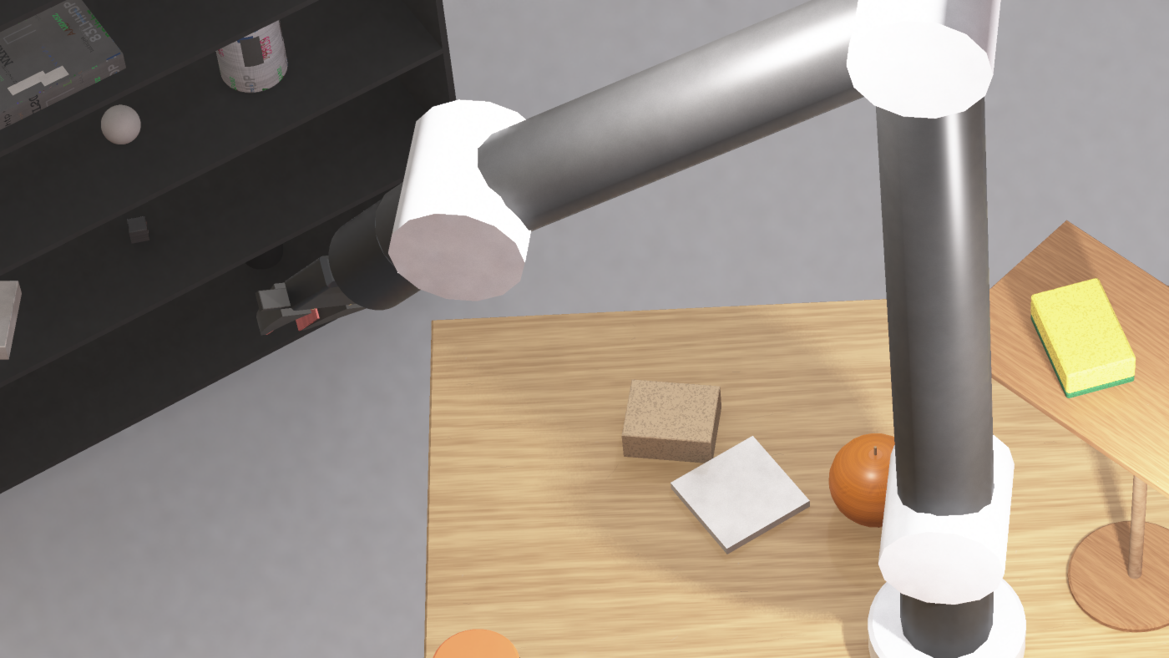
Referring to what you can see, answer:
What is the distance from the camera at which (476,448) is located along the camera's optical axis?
11.935 ft

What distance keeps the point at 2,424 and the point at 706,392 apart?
1317mm

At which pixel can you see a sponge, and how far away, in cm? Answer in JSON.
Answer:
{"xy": [1082, 338], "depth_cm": 327.1}

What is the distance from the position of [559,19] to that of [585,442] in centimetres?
147.3

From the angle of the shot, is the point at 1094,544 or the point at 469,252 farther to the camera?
the point at 1094,544

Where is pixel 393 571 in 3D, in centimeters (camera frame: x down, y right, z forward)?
(26.5, -20.9, 453.6)

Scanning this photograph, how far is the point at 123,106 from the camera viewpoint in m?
4.468

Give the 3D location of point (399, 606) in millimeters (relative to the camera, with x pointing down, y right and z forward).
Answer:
(301, -201, 4506)

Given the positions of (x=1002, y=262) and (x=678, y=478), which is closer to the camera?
(x=678, y=478)

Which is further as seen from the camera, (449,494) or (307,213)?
(307,213)

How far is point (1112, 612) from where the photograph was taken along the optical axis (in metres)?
3.476

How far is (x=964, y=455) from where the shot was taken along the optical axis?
3.212 metres

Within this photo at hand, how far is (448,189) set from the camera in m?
2.971

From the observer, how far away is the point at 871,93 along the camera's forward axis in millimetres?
2863

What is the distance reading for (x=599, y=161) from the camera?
2.943 m

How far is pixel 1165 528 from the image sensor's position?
352.5 centimetres

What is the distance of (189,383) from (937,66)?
2.012 metres

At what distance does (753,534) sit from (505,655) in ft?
1.011
